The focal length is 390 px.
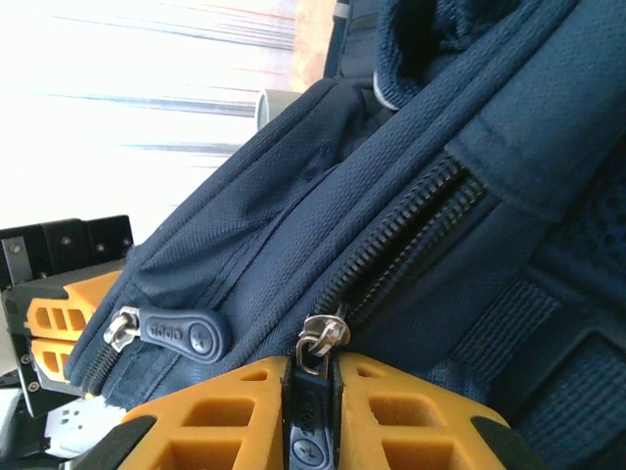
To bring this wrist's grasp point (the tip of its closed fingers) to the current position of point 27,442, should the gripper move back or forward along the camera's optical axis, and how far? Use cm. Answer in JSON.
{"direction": "forward", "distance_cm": 34.6}

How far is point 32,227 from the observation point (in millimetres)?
203

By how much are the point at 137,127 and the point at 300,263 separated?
24.72 inches

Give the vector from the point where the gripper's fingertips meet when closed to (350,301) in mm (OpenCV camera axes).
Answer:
(9, -17, 0)

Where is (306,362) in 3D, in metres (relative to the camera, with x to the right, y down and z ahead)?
(-0.001, 0.031, 0.091)

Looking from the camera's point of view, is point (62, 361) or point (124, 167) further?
point (124, 167)

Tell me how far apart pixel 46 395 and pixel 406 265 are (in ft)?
0.69

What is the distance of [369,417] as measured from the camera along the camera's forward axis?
63 mm

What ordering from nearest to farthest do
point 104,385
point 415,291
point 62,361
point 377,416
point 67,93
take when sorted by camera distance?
point 377,416
point 415,291
point 104,385
point 62,361
point 67,93

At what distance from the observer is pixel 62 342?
6.99 inches

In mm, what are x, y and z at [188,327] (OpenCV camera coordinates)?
(-32, 25, 101)

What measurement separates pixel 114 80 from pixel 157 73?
6.5cm

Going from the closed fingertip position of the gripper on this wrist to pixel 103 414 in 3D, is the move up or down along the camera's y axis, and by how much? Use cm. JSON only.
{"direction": "down", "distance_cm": 18.4}

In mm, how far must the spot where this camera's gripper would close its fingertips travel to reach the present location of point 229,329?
24

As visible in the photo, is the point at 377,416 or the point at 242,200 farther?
the point at 242,200

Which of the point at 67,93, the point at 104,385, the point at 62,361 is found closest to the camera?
the point at 104,385

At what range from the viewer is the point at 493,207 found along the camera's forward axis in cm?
8.9

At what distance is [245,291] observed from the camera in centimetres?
10.0

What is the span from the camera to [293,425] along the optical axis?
0.09 m

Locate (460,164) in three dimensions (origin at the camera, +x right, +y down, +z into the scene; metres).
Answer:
(0.034, -0.015, 0.086)

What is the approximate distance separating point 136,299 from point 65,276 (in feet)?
0.33

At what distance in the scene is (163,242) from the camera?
10.8 centimetres

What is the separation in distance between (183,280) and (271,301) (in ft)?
0.09

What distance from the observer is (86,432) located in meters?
0.45

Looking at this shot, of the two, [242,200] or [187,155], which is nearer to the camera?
[242,200]

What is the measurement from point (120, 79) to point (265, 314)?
24.66 inches

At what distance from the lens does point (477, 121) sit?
86mm
